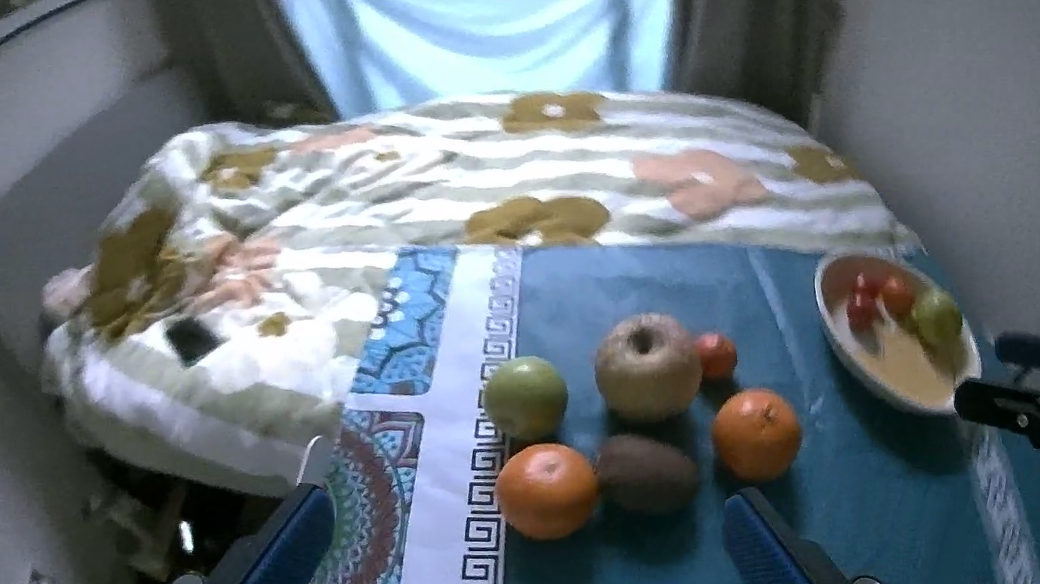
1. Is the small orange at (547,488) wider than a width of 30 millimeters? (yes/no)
yes
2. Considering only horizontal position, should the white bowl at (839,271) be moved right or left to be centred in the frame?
left
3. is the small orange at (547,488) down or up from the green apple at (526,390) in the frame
down
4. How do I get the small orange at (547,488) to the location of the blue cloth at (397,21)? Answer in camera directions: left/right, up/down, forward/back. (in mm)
left by 455 millimeters, up by 1199 millimeters and forward by 961 millimeters
